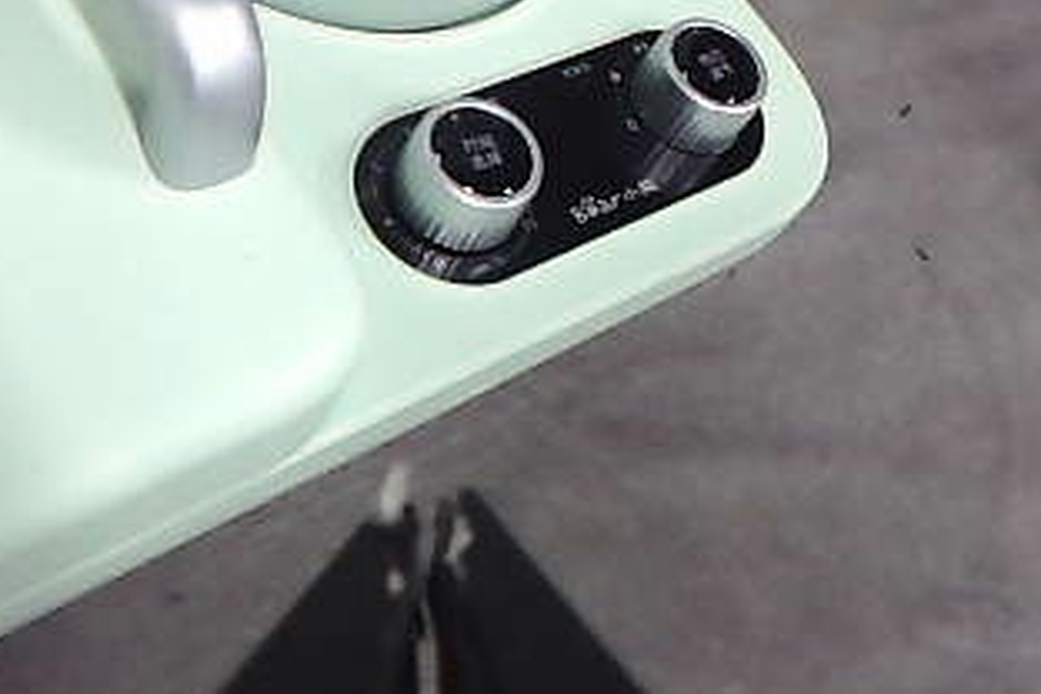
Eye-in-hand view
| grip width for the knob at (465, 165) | 1.3 in |
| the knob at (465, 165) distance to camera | 14.0 in |
